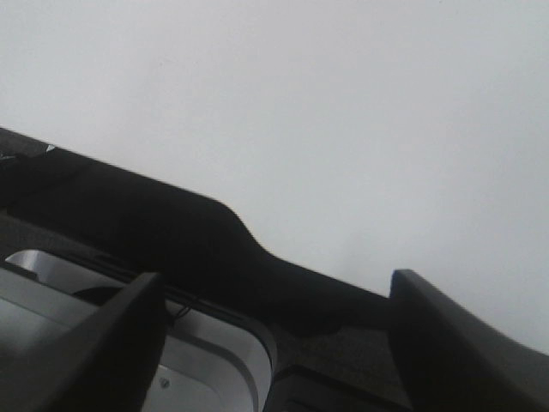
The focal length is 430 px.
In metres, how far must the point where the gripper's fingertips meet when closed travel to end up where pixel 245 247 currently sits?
0.187

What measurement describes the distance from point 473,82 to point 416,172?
79 mm

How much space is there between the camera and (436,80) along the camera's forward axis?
31.6 cm

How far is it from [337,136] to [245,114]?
0.071m

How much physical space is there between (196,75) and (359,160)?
0.463 feet

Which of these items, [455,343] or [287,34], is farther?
[287,34]

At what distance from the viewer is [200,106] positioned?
1.076 ft

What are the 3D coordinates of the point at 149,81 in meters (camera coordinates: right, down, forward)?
(-0.097, -0.085, 0.335)

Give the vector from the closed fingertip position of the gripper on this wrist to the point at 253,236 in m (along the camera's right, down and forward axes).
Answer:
(-0.015, 0.001, 0.185)

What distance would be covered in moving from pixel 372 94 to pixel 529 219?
13.7 cm

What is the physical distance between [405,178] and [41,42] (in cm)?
30.5

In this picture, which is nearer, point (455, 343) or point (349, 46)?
point (455, 343)

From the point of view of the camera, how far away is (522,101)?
309 millimetres

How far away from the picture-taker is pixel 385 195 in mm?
303

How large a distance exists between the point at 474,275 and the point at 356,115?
0.449 ft

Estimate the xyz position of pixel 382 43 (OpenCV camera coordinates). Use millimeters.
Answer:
(81, -111, 325)

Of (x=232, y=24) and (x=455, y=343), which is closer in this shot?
(x=455, y=343)

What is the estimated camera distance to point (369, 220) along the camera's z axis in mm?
301

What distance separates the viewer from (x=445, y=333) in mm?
87

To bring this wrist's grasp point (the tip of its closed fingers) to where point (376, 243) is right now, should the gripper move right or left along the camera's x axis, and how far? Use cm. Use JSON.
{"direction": "right", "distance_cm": 7.0}

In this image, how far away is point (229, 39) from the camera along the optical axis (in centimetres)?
33.6

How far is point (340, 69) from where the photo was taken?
12.75 inches

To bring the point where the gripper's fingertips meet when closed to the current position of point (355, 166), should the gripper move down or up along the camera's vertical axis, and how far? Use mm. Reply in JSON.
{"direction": "up", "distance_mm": 49}

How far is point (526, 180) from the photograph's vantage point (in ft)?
0.978

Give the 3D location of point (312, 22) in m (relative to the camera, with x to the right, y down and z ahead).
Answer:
(0.029, -0.130, 0.333)
